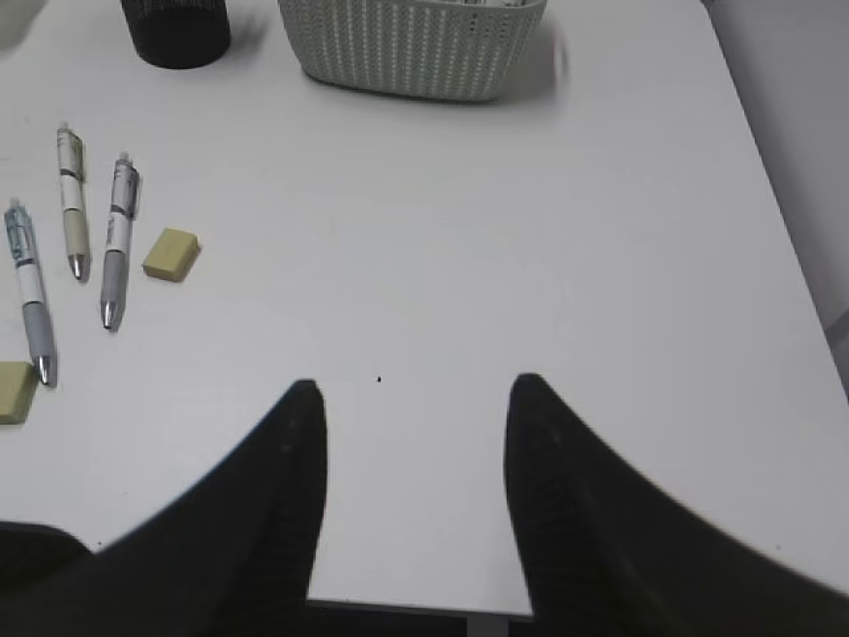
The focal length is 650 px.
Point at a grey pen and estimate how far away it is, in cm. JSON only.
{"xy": [19, 224], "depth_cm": 40.2}
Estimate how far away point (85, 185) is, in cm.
43.2
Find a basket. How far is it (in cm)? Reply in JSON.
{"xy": [431, 49], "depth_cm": 45.6}
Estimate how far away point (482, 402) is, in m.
0.358
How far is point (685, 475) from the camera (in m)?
0.342
